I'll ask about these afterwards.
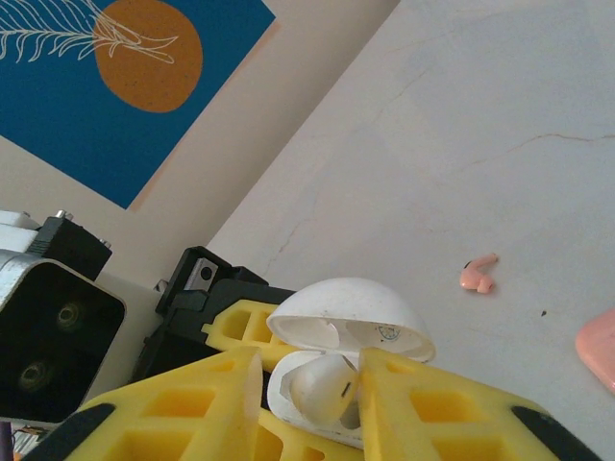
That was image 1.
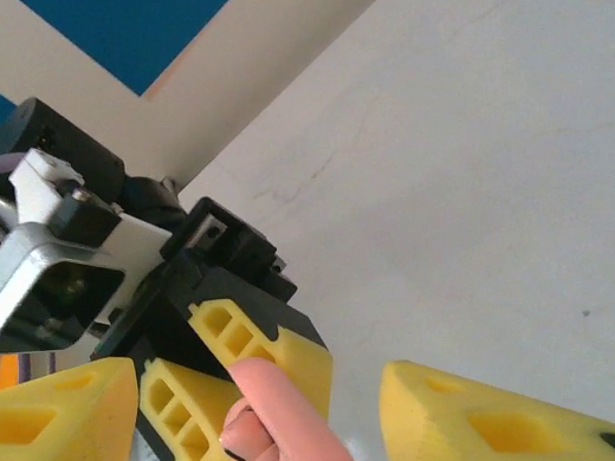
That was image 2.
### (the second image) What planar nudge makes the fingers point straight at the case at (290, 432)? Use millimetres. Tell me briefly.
9 millimeters to the right and 38 millimeters down.

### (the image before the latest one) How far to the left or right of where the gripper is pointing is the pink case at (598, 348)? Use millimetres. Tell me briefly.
144 millimeters to the right, approximately.

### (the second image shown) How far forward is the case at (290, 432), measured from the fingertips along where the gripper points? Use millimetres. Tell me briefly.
It's 18 millimeters.

